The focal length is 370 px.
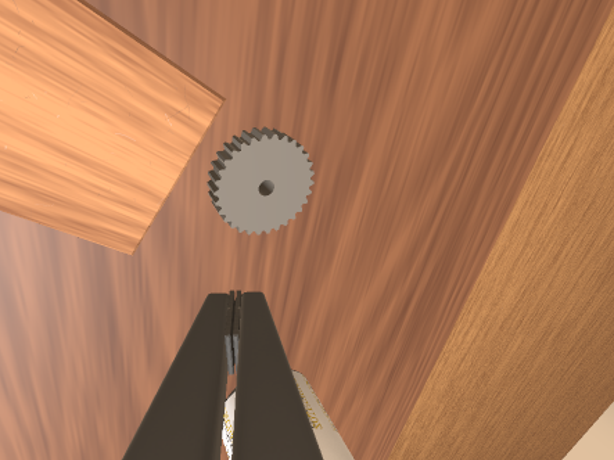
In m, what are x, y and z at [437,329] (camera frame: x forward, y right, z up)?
(0.312, 0.101, -0.079)

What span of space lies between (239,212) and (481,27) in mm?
143

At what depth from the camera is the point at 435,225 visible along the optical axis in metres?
0.244

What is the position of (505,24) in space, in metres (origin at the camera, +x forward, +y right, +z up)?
(0.192, 0.093, 0.098)

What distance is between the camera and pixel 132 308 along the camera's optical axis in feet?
0.547

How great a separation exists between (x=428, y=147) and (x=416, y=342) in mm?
168

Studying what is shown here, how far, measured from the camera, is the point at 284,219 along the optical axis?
17.0 cm

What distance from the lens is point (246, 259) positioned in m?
0.186

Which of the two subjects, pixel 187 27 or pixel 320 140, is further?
pixel 320 140

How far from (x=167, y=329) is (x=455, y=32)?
0.198 metres

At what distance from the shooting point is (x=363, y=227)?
0.215 metres

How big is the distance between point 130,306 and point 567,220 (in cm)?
205.5

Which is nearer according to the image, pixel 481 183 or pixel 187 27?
pixel 187 27

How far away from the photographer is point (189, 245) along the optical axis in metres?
0.166

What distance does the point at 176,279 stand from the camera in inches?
6.73

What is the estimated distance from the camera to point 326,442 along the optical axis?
0.201 meters

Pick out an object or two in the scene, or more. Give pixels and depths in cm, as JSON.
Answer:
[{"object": "gear", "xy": [254, 168], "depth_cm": 15.0}, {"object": "block", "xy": [11, 103], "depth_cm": 6.2}]
